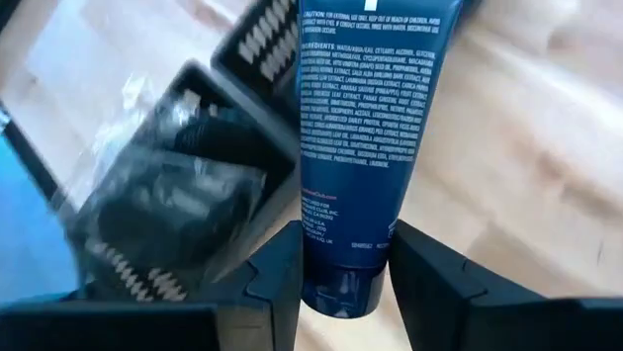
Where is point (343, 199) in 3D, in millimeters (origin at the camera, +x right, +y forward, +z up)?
(10, 95, -7)

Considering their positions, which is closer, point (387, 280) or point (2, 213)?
point (387, 280)

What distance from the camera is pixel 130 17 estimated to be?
325mm

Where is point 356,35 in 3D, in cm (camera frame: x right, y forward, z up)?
(1.2, 8.2, 3.6)

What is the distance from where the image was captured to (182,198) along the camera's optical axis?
0.666 feet

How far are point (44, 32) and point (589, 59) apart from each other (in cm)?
51.4

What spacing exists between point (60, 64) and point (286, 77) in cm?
28.1

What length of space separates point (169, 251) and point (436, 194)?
0.176 meters

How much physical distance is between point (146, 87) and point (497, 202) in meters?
0.304

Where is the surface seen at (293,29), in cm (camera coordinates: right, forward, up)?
(-1.3, 22.4, 10.2)

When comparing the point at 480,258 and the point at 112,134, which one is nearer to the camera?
the point at 480,258

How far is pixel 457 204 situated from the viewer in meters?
0.193

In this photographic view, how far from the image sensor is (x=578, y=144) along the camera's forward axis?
0.175 m

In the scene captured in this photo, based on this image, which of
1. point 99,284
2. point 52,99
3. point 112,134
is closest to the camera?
point 99,284

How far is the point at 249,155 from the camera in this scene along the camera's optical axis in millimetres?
200

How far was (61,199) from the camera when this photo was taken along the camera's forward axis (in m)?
0.324

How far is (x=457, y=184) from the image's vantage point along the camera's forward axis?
7.67 inches

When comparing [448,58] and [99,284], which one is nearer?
[448,58]

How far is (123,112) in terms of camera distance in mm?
309

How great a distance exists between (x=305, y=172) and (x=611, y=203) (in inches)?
6.92

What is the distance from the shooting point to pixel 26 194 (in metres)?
0.347

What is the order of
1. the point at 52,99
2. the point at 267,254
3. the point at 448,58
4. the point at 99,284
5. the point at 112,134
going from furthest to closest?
the point at 52,99
the point at 112,134
the point at 99,284
the point at 448,58
the point at 267,254

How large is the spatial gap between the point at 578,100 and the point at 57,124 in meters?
0.451
